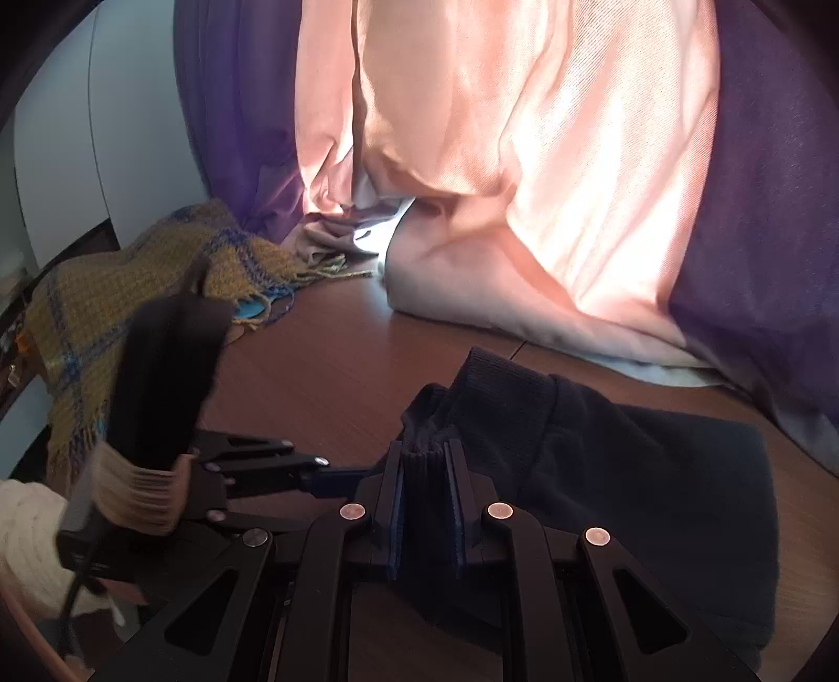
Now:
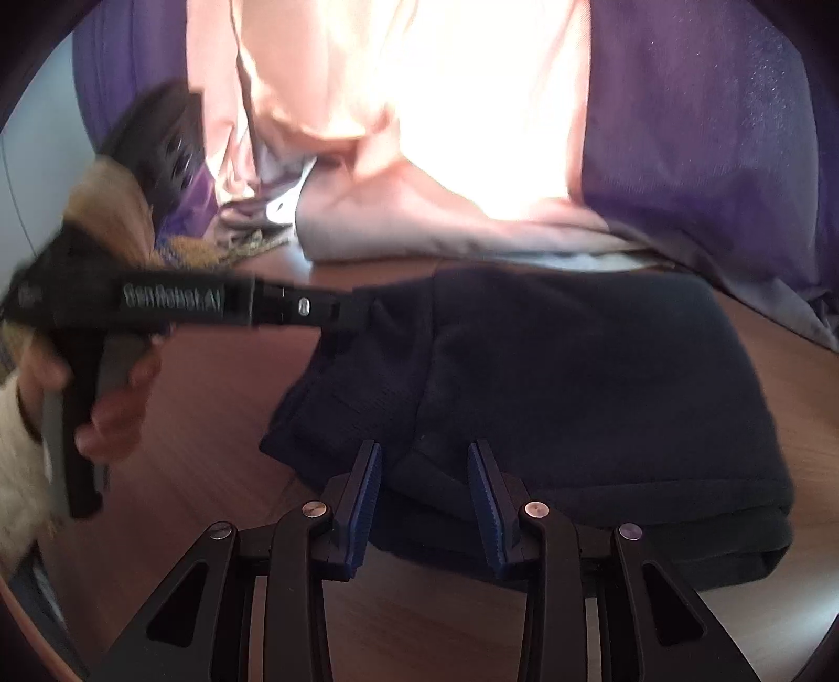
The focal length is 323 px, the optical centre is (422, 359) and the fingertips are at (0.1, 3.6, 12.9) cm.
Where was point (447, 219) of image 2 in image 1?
[537, 303]
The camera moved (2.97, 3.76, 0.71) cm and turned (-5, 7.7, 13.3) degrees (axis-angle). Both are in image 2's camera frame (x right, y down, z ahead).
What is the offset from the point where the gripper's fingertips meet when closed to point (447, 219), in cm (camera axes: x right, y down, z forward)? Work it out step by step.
Same point in image 1: (537, 303)
Lens distortion: too large to triangulate
Estimated depth ≈ 29.6 cm
Right of the camera ≈ 2.4 cm
Down from the camera ≈ -13.8 cm
Offset = (right, down, depth) − fingertips = (2.4, -13.8, 29.6) − (0.1, 3.6, 12.9) = (2.3, -17.4, 16.7) cm
Between the fingers? no
